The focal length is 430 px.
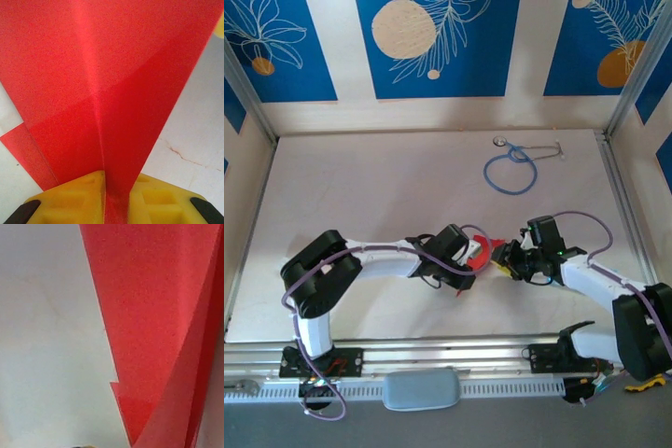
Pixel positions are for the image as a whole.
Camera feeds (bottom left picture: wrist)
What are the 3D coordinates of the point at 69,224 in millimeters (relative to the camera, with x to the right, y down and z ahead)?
(-16, -43, 170)

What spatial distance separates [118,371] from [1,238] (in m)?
0.101

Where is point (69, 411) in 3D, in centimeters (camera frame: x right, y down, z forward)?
(-2.2, 4.0, 23.2)

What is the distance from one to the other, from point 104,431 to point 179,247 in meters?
0.114

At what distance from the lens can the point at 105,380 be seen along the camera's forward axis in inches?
7.48

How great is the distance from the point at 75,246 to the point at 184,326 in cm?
6.4

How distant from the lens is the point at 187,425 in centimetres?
13.5

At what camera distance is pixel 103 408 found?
0.200 metres

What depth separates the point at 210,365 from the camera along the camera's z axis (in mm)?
125

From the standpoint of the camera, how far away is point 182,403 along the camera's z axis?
0.432 ft

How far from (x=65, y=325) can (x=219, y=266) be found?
0.350 ft

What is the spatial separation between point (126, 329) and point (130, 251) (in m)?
0.030

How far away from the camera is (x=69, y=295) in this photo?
189 mm

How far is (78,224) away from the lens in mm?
166

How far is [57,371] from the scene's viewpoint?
227mm

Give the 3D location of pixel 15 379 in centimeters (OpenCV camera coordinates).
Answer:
(-6.0, 2.8, 28.3)

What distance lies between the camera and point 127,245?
0.466 ft
